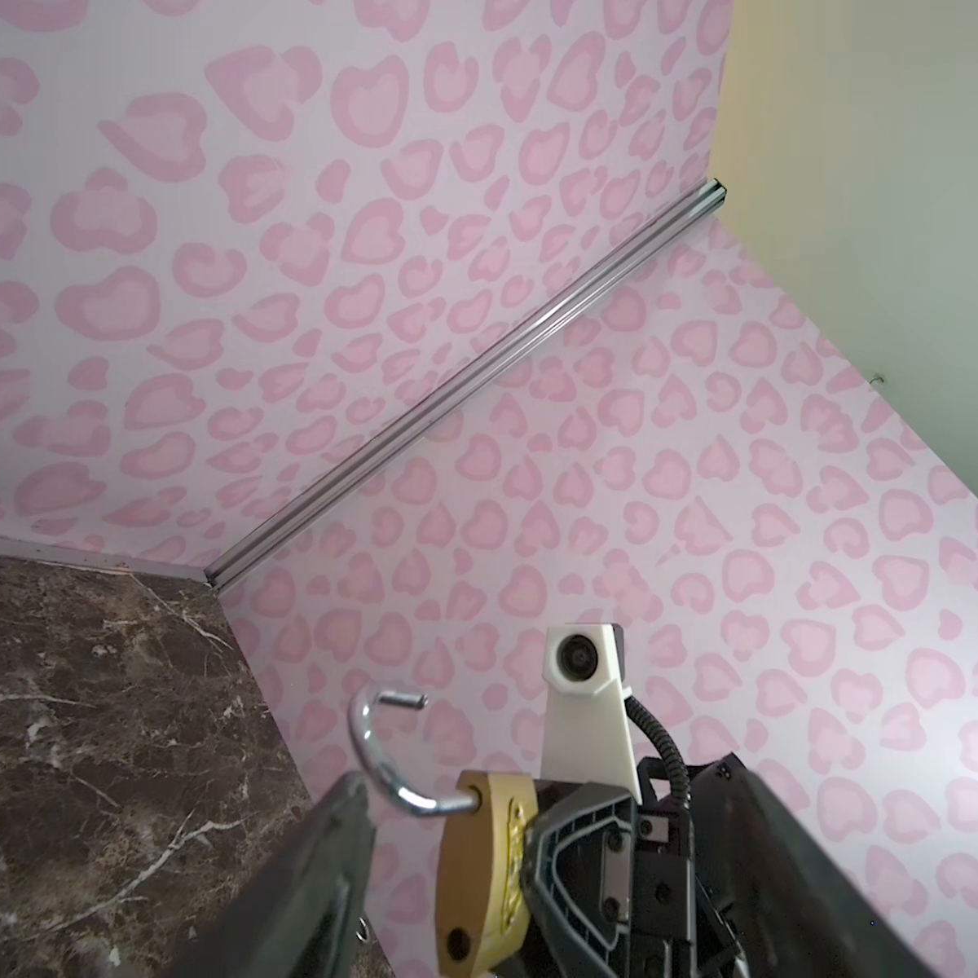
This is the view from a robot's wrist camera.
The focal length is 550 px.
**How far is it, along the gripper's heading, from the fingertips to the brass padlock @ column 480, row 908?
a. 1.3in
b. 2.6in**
b

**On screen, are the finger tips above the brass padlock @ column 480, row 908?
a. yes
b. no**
a

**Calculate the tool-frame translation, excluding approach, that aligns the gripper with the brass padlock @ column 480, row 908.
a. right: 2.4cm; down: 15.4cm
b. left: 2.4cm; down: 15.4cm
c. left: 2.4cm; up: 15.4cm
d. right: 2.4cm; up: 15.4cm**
b

